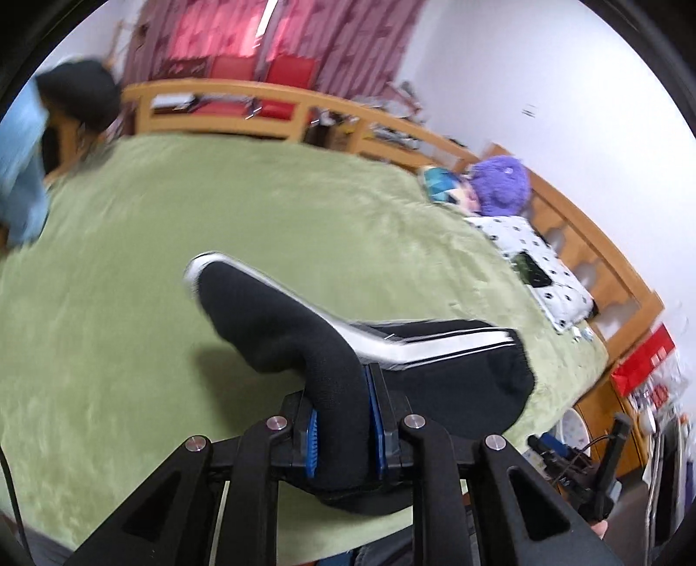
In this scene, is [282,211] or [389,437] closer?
[389,437]

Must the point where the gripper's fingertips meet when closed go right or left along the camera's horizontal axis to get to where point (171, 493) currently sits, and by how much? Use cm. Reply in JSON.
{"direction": "left", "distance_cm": 4.6}

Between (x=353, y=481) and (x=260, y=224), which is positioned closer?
(x=353, y=481)

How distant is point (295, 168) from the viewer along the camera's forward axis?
2.646ft

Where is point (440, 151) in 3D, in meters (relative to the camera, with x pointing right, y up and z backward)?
(0.657, 1.014, -1.518)

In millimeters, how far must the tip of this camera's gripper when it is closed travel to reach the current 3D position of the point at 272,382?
230

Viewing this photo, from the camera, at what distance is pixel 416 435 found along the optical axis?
71 mm

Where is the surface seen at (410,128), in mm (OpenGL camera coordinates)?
(312, 803, -1024)

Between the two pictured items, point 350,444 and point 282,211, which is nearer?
point 350,444

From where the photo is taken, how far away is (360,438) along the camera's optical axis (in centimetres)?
8.0

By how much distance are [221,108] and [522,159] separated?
1861mm

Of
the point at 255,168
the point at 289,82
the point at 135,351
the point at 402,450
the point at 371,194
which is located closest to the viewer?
the point at 402,450

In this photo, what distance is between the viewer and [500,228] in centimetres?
101.0

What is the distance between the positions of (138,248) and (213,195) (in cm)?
25.3

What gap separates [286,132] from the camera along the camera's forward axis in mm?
913

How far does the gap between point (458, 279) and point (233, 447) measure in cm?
69.6

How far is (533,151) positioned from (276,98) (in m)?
1.357

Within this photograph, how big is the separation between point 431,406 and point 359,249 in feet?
1.261

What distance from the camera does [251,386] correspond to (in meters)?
0.314

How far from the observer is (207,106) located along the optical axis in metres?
1.210

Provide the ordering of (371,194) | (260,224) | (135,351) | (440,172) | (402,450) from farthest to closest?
(440,172), (371,194), (260,224), (135,351), (402,450)

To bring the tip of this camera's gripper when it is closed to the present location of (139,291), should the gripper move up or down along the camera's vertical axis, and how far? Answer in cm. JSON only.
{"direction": "up", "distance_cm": 5.1}

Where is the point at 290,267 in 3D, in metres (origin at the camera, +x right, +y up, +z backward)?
(-0.099, 0.063, -0.488)

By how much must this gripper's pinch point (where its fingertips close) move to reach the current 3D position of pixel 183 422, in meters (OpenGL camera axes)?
(-0.187, -0.107, -0.119)

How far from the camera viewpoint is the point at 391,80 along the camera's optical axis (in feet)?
6.111

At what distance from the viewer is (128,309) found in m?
0.308

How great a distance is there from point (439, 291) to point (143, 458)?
635mm
